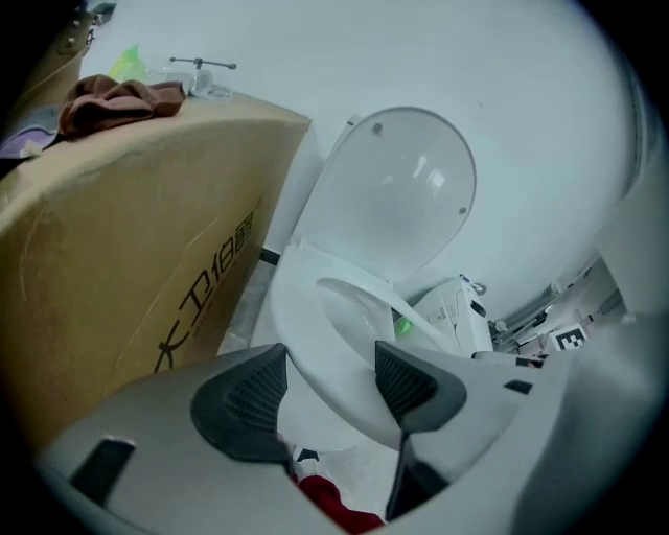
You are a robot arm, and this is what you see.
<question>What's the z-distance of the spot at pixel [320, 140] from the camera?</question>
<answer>40.6cm</answer>
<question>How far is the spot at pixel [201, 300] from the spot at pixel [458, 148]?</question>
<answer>55.3cm</answer>
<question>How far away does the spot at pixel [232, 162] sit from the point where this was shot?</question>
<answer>14.6cm</answer>
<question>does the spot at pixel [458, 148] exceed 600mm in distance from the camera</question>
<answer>no</answer>
